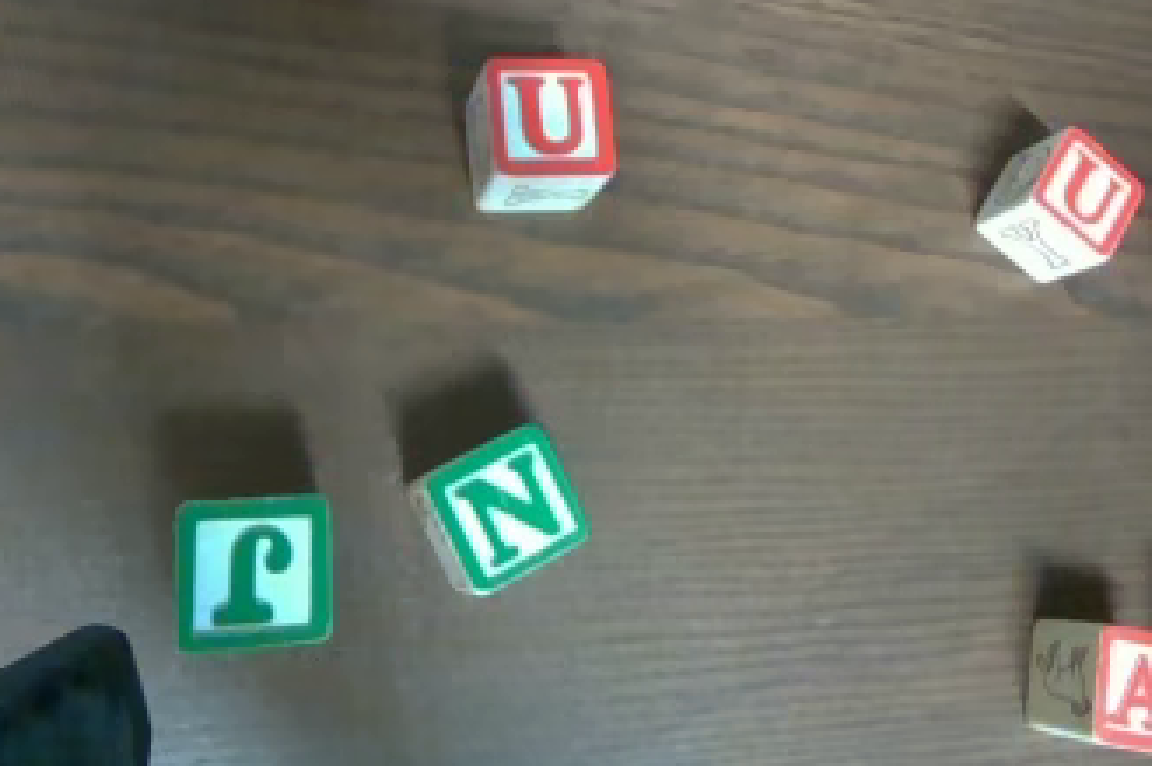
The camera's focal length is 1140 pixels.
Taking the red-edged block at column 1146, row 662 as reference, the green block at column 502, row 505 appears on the left side in the photo.
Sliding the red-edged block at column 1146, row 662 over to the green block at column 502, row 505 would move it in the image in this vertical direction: up.
